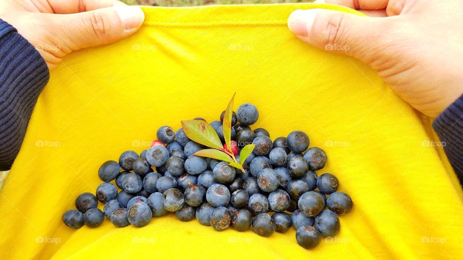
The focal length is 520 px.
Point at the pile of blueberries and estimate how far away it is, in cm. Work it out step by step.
Pixel: (222, 185)
Endpoints: (77, 197), (337, 185)
Span in the image = sqrt((337 - 77)**2 + (197 - 185)**2) = 260 px
True span ~ 16.3 cm
Distance = focal length * true span / span in the image = 520 * 16.3 / 260 = 32.6 cm
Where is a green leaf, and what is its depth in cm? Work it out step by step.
Pixel: (228, 123)
Endpoints: (228, 151), (233, 94)
Span in the image = sqrt((233 - 228)**2 + (151 - 94)**2) = 57 px
True span ~ 3.6 cm
Distance = focal length * true span / span in the image = 520 * 3.6 / 57 = 32.8 cm
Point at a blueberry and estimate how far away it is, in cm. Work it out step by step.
Pixel: (327, 223)
Endpoints: (321, 212), (333, 235)
Span in the image = sqrt((333 - 321)**2 + (235 - 212)**2) = 26 px
True span ~ 1.6 cm
Distance = focal length * true span / span in the image = 520 * 1.6 / 26 = 32.0 cm
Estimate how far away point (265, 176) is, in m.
0.313
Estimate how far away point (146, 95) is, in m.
0.356
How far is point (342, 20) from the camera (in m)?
0.312
